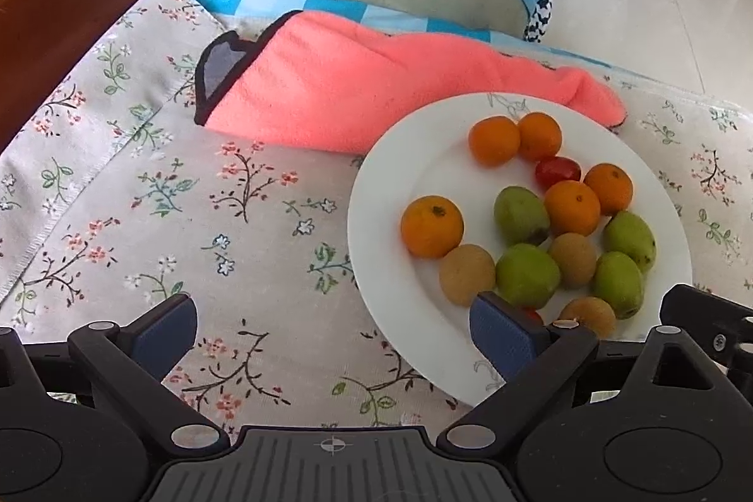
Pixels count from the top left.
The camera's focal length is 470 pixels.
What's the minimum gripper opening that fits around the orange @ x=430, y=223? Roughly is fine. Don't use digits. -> Thirty-one millimetres
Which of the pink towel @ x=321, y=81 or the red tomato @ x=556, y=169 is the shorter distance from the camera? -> The red tomato
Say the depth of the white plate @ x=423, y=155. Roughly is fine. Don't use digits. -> Two hundred seventy-two millimetres
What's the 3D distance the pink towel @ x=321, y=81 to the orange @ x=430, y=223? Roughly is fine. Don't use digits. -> One hundred twenty-one millimetres
